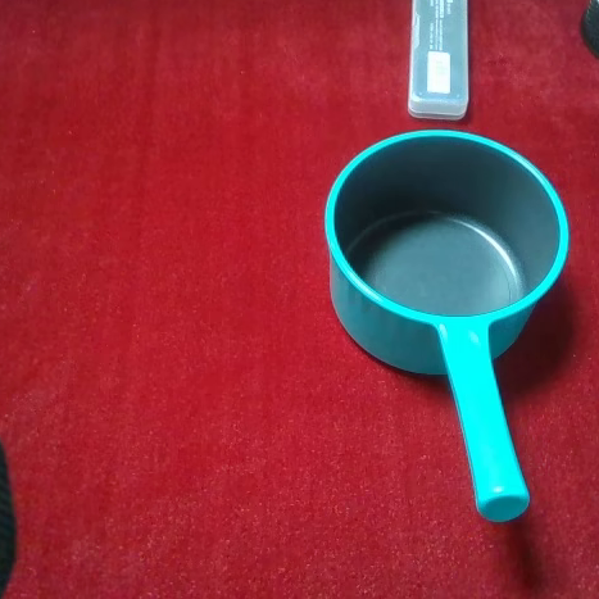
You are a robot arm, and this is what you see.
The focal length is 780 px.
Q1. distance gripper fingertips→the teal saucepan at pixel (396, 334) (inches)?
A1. Approximately 9.2 inches.

